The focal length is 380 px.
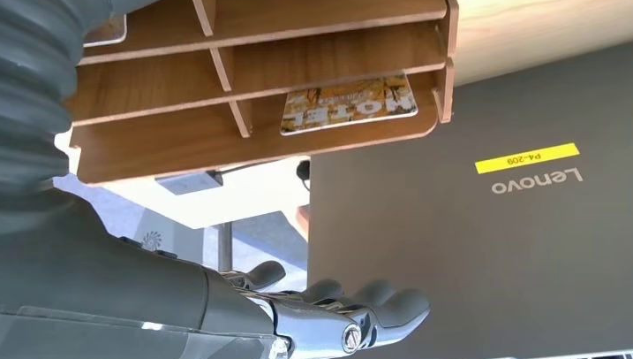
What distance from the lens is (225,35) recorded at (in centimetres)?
15.5

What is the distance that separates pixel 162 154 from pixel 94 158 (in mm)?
37

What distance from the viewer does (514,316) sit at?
213 mm

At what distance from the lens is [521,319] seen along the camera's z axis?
0.211 metres

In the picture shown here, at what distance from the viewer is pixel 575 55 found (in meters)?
0.326

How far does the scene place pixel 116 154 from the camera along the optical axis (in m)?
0.197

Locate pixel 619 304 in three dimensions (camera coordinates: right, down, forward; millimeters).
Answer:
(165, 68, 199)

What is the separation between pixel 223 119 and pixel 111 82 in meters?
0.054

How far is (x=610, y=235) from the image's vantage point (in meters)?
0.223

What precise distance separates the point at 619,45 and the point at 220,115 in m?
0.339

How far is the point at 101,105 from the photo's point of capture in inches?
7.04

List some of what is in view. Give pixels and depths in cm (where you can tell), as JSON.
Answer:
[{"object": "yellow room key card", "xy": [350, 103]}, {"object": "rack", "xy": [253, 64], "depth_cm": 17.6}]

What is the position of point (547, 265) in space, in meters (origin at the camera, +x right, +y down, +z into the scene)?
(0.141, 0.052, 0.225)

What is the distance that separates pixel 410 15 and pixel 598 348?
0.192m

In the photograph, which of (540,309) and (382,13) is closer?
(382,13)

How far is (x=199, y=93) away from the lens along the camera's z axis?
6.81 inches
